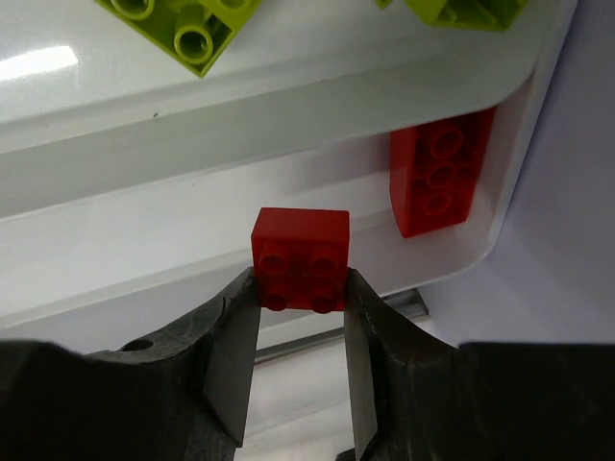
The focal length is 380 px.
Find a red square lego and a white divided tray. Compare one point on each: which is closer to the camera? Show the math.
Red square lego: at (300, 245), depth ≈ 12.4 cm
White divided tray: at (118, 208), depth ≈ 15.4 cm
Compare the depths: 12.4 < 15.4
Answer: red square lego
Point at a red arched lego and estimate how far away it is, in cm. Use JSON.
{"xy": [436, 157], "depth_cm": 14.9}
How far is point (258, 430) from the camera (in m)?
0.383
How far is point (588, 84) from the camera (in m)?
0.099
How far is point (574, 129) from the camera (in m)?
0.108
